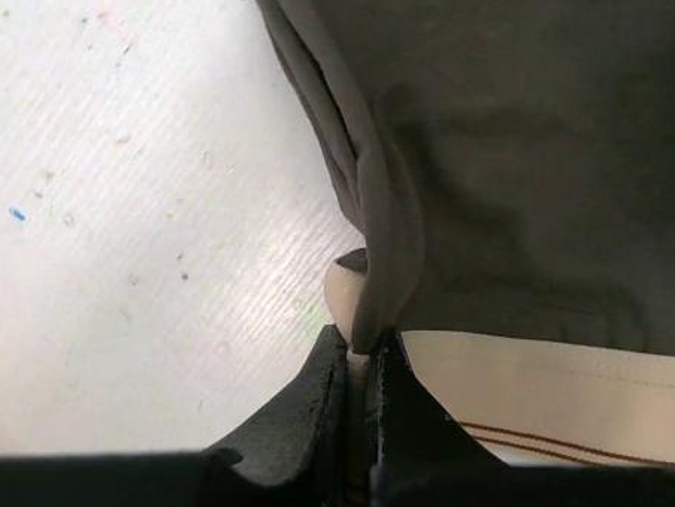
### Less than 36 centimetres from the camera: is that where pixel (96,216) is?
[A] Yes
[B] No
[A] Yes

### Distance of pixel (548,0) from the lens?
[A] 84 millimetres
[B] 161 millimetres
[B] 161 millimetres

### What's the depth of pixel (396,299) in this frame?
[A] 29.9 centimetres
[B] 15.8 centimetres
[B] 15.8 centimetres

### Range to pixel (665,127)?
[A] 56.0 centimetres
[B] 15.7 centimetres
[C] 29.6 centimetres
[B] 15.7 centimetres

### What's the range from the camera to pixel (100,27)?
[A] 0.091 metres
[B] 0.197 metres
[B] 0.197 metres

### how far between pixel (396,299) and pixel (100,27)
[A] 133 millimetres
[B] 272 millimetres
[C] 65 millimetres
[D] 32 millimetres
[A] 133 millimetres

